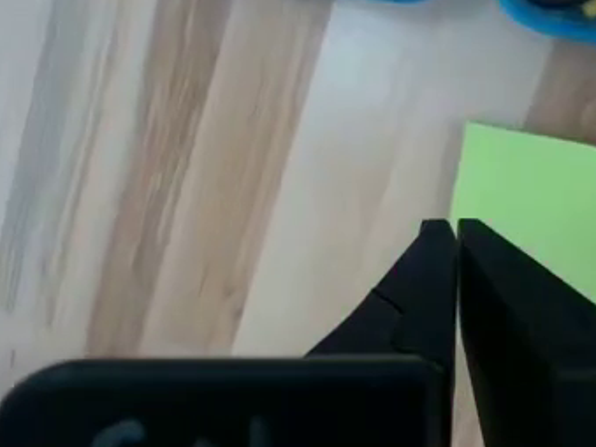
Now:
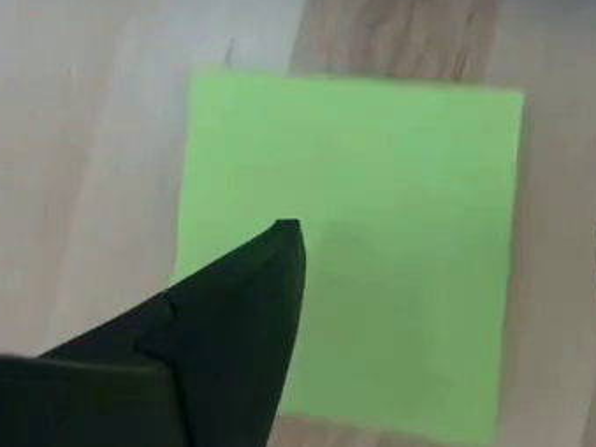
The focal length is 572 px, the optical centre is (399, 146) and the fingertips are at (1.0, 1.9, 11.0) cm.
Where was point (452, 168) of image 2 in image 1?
out of view
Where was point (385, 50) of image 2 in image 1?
[589, 117]
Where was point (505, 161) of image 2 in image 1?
out of view
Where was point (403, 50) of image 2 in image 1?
out of view
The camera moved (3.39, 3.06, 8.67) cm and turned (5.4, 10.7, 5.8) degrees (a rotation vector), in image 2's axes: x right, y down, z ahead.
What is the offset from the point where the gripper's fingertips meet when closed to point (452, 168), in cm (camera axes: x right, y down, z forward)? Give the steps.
In image 1: out of view, so can't triangulate
Depth ≈ 13.5 cm
Right of the camera = (x - centre x) × depth / focal length = (452 - 399) × 13.5 / 572 = 1.3 cm
Down from the camera = (y - centre y) × depth / focal length = (168 - 146) × 13.5 / 572 = 0.5 cm
Offset = (right, down, depth) - fingertips = (1.3, 0.5, 13.5) - (1.0, 1.9, 11.0) = (0.3, -1.4, 2.5) cm
Would closing now pinch that exact spot? no
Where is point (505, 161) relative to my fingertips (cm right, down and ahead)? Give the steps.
In image 1: out of view, so can't triangulate
Depth ≈ 13.5 cm
Right of the camera = (x - centre x) × depth / focal length = (505 - 399) × 13.5 / 572 = 2.5 cm
Down from the camera = (y - centre y) × depth / focal length = (161 - 146) × 13.5 / 572 = 0.4 cm
Offset = (right, down, depth) - fingertips = (2.5, 0.4, 13.5) - (1.0, 1.9, 11.0) = (1.5, -1.5, 2.5) cm
Would closing now pinch that exact spot? no
